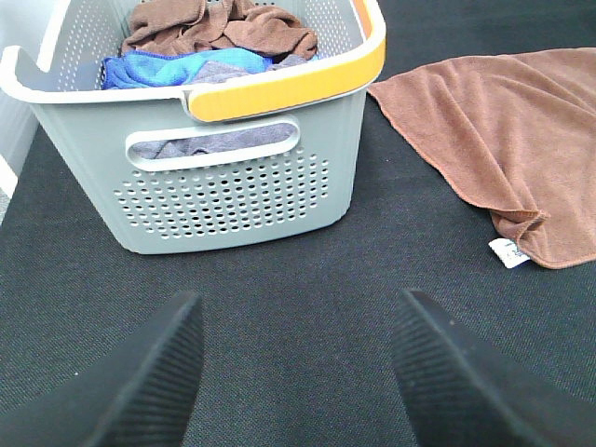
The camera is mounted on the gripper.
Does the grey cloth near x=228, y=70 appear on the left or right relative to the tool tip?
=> left
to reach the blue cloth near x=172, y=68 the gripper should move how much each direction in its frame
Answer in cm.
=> 11.9 left / 3.4 up / 38.5 forward
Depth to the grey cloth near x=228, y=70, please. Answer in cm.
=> 47.3
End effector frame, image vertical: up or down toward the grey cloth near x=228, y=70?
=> up
